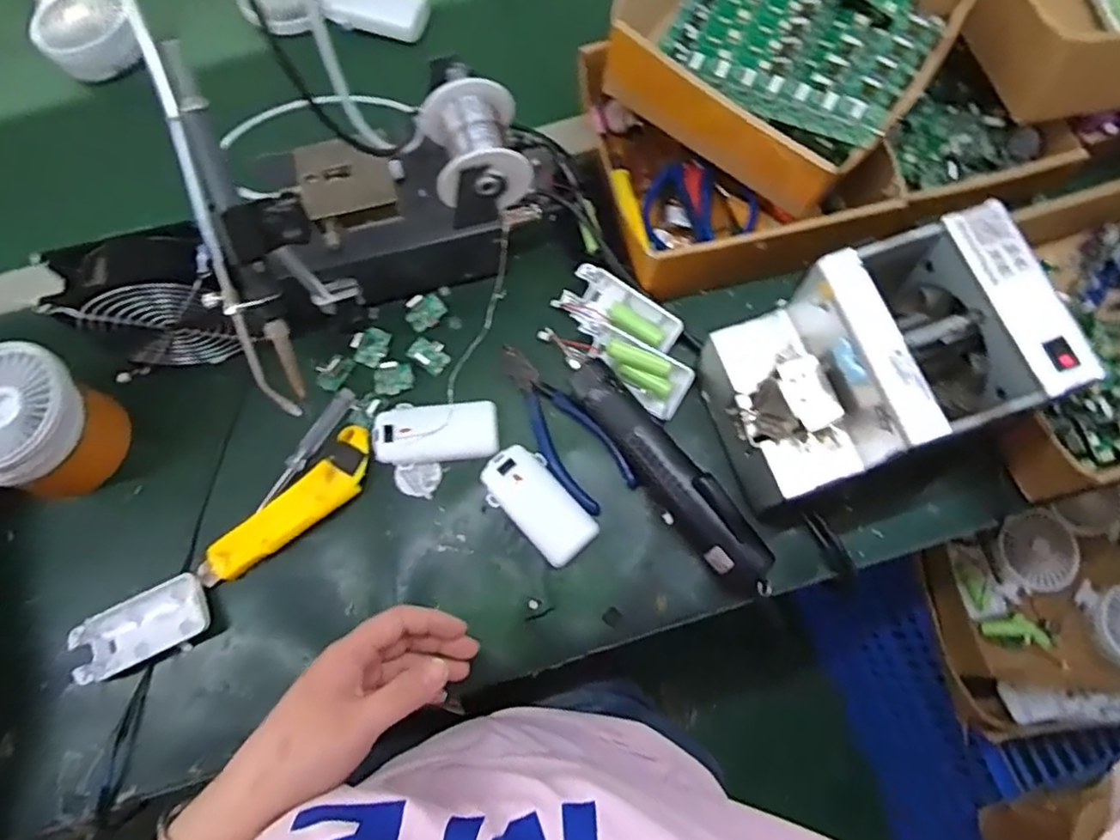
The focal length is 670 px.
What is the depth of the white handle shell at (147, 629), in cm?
48.3
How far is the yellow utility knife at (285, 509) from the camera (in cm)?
49.7
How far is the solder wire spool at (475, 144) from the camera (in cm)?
47.8
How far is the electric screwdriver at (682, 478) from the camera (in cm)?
48.9
